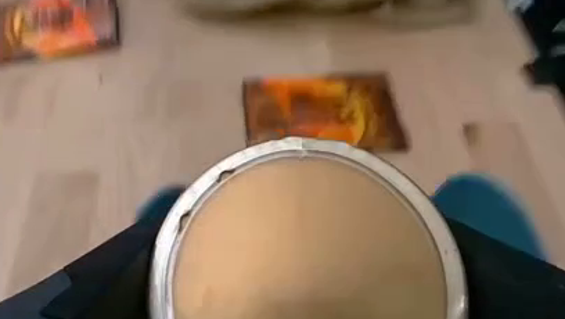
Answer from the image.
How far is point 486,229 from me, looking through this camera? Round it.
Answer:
About 25 cm.
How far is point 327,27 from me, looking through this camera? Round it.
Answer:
About 43 cm.
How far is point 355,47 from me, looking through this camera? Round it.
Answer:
About 41 cm.
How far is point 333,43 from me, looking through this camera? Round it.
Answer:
About 41 cm.
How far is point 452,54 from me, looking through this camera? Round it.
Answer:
About 42 cm.
